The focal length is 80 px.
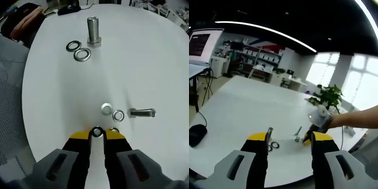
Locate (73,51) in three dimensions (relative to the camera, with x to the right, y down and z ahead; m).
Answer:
(-0.046, -0.095, 0.162)

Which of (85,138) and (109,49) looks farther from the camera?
(109,49)

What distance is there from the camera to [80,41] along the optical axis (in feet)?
0.553

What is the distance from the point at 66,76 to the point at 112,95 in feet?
0.301

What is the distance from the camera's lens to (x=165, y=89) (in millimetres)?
133

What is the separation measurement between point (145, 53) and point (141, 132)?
17.0cm

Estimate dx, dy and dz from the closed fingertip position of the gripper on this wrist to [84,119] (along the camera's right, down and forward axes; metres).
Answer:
(-0.026, -0.014, 0.003)

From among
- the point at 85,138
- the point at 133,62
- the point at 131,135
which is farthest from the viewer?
the point at 133,62

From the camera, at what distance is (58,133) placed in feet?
0.420

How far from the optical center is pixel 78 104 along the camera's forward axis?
0.137 meters

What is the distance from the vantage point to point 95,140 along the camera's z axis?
0.122m

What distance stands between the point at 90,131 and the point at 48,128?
0.086 meters

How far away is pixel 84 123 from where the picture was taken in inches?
5.11

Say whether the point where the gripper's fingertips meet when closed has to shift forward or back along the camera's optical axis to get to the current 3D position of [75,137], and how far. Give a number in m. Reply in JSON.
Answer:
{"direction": "back", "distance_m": 0.043}

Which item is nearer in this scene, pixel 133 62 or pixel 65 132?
pixel 65 132

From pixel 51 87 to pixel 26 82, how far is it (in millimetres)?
88

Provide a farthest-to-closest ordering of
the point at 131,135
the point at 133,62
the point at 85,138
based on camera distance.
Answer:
the point at 133,62
the point at 131,135
the point at 85,138

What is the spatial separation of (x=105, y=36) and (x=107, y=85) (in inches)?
5.16

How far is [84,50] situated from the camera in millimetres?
159

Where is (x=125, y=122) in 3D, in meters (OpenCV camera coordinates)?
(0.052, 0.046, 0.126)

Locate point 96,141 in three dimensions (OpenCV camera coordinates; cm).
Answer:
(0.4, 7.7, 12.2)

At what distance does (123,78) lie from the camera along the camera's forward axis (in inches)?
5.61

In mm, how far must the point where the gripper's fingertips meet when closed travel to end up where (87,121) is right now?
24

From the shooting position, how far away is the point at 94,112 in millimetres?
133

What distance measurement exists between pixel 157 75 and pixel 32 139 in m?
0.305

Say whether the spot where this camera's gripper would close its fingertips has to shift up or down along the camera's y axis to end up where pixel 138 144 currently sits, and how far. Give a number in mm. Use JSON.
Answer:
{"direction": "down", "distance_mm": 35}

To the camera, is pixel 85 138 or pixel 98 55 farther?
pixel 98 55
